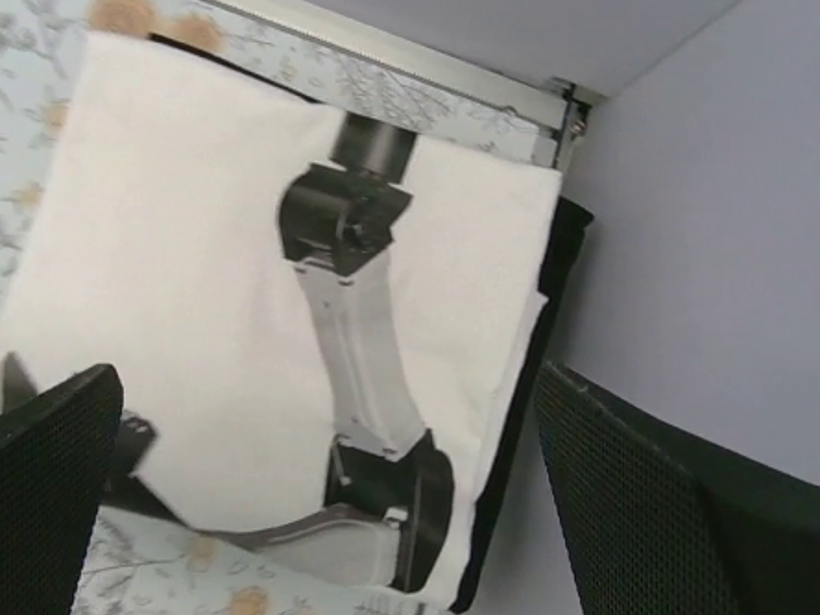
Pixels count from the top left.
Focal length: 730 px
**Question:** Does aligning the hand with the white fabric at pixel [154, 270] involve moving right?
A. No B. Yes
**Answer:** A.

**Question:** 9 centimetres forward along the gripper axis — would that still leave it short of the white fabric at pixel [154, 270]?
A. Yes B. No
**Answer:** A.

